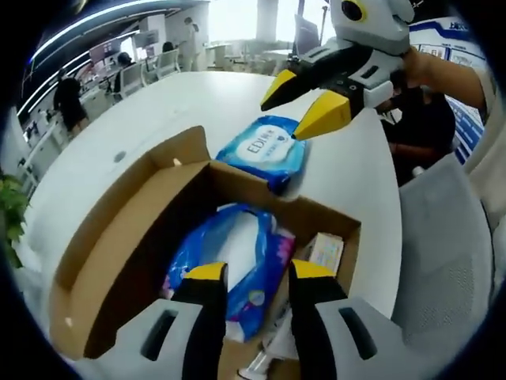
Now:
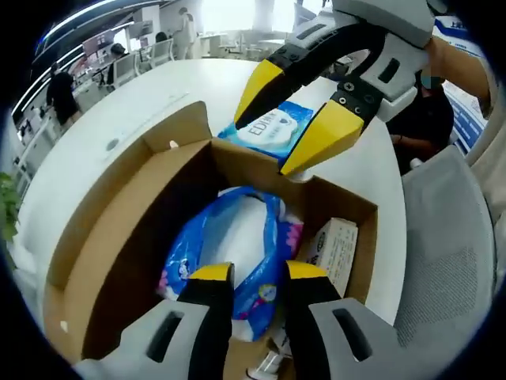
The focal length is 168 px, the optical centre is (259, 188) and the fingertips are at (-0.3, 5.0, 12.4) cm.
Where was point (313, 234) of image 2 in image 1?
[300, 248]
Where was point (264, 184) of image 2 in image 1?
[257, 202]
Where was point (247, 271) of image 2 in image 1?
[240, 277]
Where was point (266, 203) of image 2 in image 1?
[258, 218]
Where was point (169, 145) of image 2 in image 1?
[173, 162]
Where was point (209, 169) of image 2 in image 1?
[208, 187]
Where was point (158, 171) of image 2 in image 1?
[163, 187]
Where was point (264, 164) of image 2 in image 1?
[257, 185]
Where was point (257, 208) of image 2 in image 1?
[250, 223]
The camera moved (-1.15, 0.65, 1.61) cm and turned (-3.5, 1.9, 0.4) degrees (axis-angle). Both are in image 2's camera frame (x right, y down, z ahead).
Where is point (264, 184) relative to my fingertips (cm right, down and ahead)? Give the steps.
Same point in image 1: (257, 202)
Lens distortion: small
With the camera's turn undone = (257, 202) rotated by (3.5, -1.9, -0.4) degrees = (251, 192)
Disparity in x = 251 − 264 = -13 px
Pixels from centre = 251 − 259 = -8 px
Depth = (focal length × move right − pixels from centre × move ahead) / disparity = (168 × (-1.15) − (-8) × 1.61) / (-13) = (-193.2 − (-12.88)) / (-13) = -180.32 / (-13) = 13.9 cm
Right of the camera = (x − centre x) × depth / focal length = (264 − 259) × 13.9 / 168 = 0.4 cm
Down from the camera = (y − centre y) × depth / focal length = (184 − 188) × 13.9 / 168 = -0.3 cm
Offset = (right, down, depth) − fingertips = (0.4, -0.3, 13.9) − (-0.3, 5.0, 12.4) = (0.7, -5.3, 1.5) cm
Is that point where the fingertips would close? no
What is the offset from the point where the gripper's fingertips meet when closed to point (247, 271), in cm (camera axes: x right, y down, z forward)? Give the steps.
Same point in image 1: (240, 277)
Lens distortion: too large to triangulate
Estimated depth ≈ 11.4 cm
Right of the camera ≈ -0.9 cm
Down from the camera ≈ 6.2 cm
Offset = (right, down, depth) − fingertips = (-0.9, 6.2, 11.4) − (-0.3, 5.0, 12.4) = (-0.6, 1.2, -1.0) cm
Is that point where the fingertips would close? maybe
